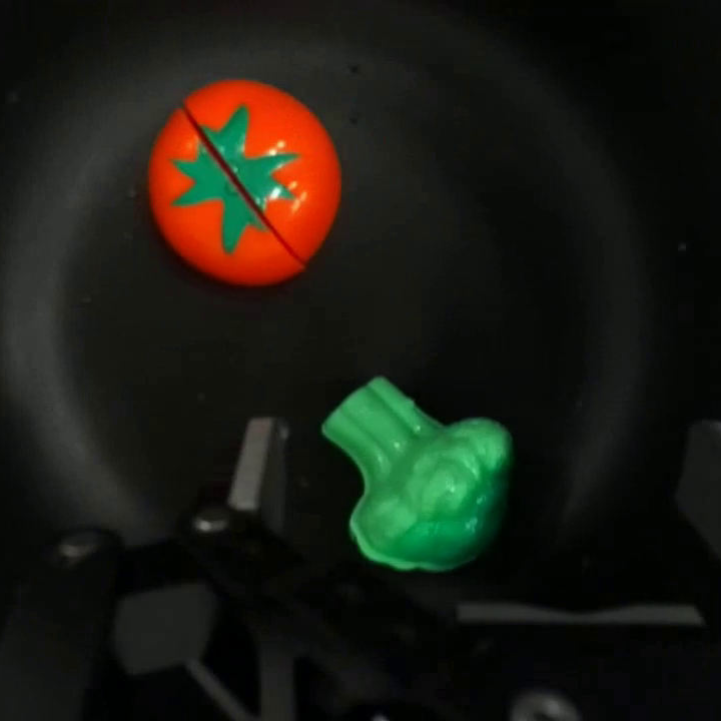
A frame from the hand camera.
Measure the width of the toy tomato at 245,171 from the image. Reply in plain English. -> The width of the toy tomato at 245,171 is 58 millimeters.
